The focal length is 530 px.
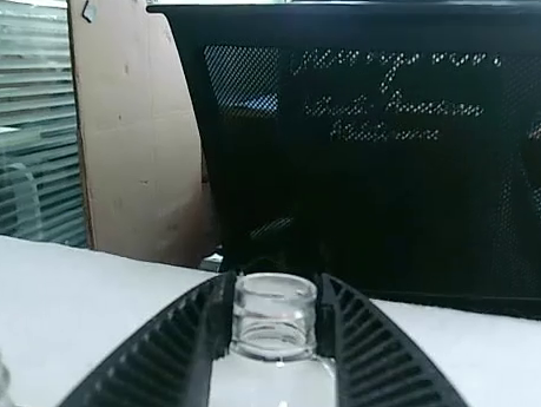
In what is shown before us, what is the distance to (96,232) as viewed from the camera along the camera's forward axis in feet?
3.87

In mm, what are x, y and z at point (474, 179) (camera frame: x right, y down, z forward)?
(189, -22, 491)

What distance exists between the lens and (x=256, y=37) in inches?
18.89

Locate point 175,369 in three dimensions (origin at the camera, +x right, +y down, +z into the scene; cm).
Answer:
(-1.8, 3.1, 10.0)

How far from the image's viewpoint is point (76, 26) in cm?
104.5

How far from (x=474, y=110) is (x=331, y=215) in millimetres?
168

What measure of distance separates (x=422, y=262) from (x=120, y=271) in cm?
29.5

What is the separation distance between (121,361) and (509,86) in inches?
17.22

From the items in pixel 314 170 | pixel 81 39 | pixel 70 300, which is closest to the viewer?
pixel 70 300

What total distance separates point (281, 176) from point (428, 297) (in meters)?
0.20

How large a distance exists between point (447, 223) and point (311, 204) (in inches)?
5.31

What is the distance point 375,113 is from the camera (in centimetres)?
48.5

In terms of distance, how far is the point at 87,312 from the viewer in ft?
1.19

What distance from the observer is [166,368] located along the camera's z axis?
100 millimetres

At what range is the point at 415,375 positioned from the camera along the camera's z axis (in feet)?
0.32

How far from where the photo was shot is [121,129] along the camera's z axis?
1.21 m

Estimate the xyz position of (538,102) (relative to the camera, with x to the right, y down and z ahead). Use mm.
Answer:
(227, -86, 450)

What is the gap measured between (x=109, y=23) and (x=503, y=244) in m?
0.93

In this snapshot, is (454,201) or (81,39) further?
(81,39)

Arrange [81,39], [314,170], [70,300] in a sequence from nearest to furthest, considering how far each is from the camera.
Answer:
[70,300]
[314,170]
[81,39]

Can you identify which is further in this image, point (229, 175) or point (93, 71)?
point (93, 71)

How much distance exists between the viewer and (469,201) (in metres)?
0.50

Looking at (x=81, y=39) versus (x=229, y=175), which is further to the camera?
(x=81, y=39)
